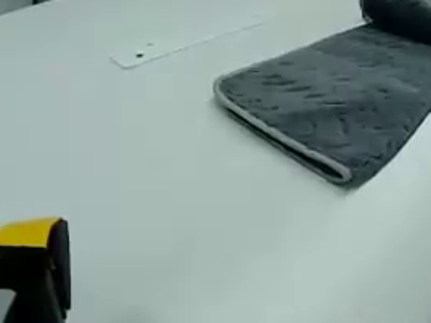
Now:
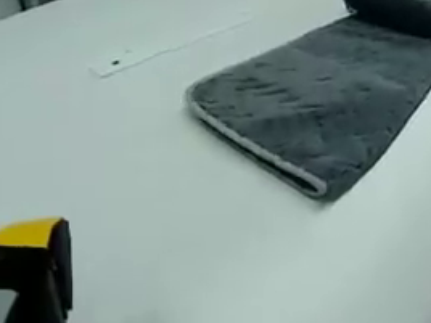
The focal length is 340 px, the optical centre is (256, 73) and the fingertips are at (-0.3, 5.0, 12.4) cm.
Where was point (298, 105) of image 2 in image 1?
[322, 101]
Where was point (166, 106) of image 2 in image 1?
[193, 97]
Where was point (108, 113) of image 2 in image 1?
[134, 101]
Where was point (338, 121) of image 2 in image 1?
[359, 117]
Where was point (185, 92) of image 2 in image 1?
[213, 84]
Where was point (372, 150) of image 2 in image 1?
[391, 143]
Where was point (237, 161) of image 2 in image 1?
[263, 149]
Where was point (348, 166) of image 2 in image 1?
[370, 157]
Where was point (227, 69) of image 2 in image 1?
[253, 66]
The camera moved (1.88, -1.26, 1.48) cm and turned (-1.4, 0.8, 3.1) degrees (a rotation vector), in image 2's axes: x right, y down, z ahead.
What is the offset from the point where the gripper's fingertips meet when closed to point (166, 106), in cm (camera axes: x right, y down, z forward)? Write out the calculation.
Match in image 1: (193, 97)
Lens distortion: small
Without the rotation = (193, 97) rotated by (1.4, -0.8, -3.1) degrees = (189, 92)
Shift in x = 189 - 166 = 23 px
Pixels from centre = 189 - 256 = -67 px
Depth = (focal length * move right - pixels from centre * move ahead) / shift = (340 * 1.88 - (-67) * 1.48) / 23 = (639.2 - (-99.16)) / 23 = 738.36 / 23 = 32.1 cm
Right of the camera ~ -8.7 cm
Down from the camera ~ 3.3 cm
Offset = (right, down, depth) - fingertips = (-8.7, 3.3, 32.1) - (-0.3, 5.0, 12.4) = (-8.4, -1.7, 19.7) cm
Between the fingers? no
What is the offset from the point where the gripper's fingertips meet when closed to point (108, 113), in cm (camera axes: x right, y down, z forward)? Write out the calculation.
Match in image 1: (134, 101)
Lens distortion: too large to triangulate
Depth ~ 30.4 cm
Right of the camera ~ -14.2 cm
Down from the camera ~ 3.9 cm
Offset = (right, down, depth) - fingertips = (-14.2, 3.9, 30.4) - (-0.3, 5.0, 12.4) = (-13.9, -1.1, 18.0) cm
Between the fingers? no
